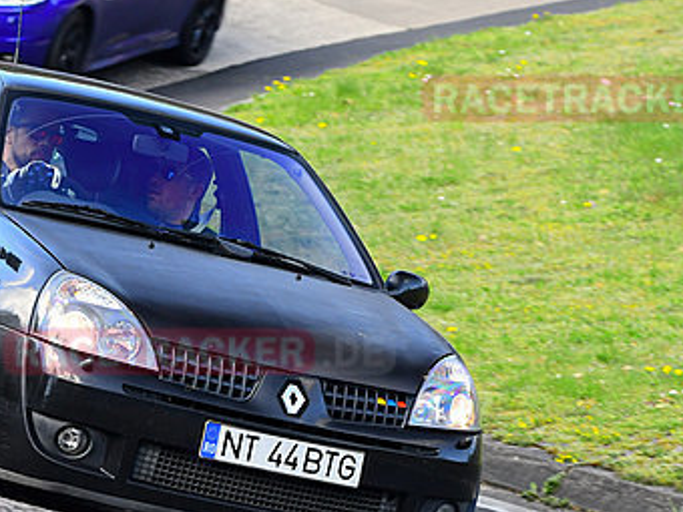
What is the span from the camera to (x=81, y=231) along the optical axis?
1593 cm

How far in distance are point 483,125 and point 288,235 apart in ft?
48.6

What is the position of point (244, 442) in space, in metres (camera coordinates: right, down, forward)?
(-0.33, 0.63, 14.77)

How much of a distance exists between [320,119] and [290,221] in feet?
48.8

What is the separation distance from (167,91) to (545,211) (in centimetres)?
728

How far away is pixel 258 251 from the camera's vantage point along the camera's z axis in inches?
658

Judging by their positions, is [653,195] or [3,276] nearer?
[3,276]

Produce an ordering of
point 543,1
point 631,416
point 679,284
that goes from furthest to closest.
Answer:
point 543,1 > point 679,284 > point 631,416

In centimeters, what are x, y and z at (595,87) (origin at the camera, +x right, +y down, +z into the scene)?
(191, -127, 3321)

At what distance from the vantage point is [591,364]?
73.2 feet

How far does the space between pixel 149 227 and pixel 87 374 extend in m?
1.89

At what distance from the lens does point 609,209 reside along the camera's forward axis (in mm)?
27646

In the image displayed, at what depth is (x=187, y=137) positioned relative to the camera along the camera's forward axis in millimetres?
17436

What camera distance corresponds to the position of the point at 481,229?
27.1 meters

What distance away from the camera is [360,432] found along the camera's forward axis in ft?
49.8

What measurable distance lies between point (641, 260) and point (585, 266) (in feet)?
1.14

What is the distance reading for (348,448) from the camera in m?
15.1

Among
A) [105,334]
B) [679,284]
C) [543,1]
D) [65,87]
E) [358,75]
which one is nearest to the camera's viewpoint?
[105,334]

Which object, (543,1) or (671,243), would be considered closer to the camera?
(671,243)

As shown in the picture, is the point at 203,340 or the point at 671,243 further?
the point at 671,243

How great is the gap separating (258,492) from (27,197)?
6.39 feet

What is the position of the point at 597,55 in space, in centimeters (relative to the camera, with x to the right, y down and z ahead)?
(205, -161, 3540)

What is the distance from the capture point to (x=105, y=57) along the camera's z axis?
110 ft
